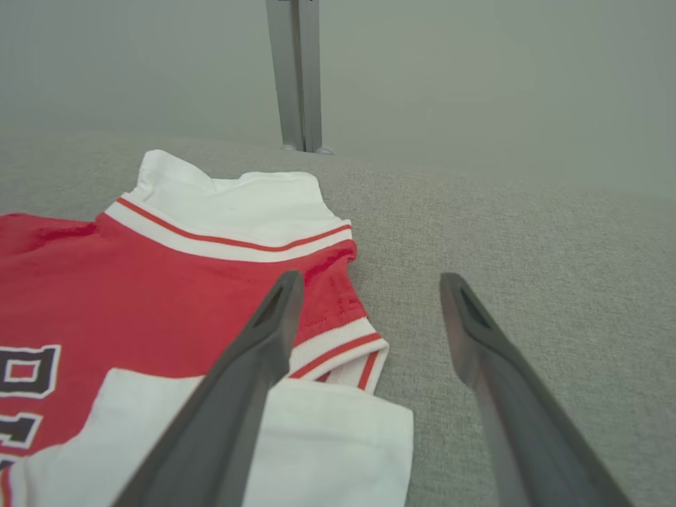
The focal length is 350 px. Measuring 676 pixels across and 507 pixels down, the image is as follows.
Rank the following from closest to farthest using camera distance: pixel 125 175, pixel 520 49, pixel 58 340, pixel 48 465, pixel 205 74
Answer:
pixel 48 465
pixel 58 340
pixel 125 175
pixel 520 49
pixel 205 74

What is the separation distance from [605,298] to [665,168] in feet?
1.84

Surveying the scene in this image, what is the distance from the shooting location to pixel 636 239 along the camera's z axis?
250mm

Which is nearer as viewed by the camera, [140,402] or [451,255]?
[140,402]

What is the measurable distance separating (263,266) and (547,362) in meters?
0.16

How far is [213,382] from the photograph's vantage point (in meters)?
0.07

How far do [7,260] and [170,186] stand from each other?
99 millimetres

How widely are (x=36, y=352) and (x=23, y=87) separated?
0.78 meters

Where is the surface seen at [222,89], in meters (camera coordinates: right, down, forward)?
(-0.201, -0.286, 0.613)

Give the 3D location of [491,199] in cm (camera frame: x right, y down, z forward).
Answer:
(13.0, -4.6, 28.8)

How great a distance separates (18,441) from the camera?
13.9 cm

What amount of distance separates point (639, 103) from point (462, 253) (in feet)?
1.73

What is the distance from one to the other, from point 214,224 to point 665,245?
331mm

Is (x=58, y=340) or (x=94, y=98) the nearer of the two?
(x=58, y=340)

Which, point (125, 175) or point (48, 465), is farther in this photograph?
point (125, 175)

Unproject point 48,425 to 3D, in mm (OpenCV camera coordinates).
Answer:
(-118, 70, 143)

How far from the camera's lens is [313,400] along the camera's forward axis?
0.14m

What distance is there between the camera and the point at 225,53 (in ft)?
1.88

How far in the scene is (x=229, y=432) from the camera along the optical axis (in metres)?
0.06

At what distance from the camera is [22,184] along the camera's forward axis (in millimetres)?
292

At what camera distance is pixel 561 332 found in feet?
0.59

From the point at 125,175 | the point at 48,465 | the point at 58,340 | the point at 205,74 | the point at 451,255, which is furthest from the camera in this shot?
the point at 205,74

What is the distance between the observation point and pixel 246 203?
247mm
